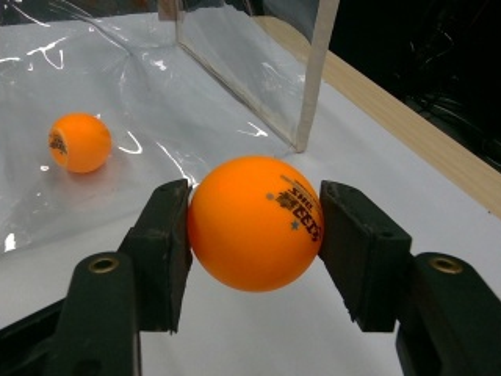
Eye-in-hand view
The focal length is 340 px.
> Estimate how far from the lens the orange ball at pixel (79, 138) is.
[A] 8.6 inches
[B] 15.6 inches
[A]
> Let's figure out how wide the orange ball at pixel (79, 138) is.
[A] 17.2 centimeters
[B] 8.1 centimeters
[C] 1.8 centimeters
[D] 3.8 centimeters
[D]
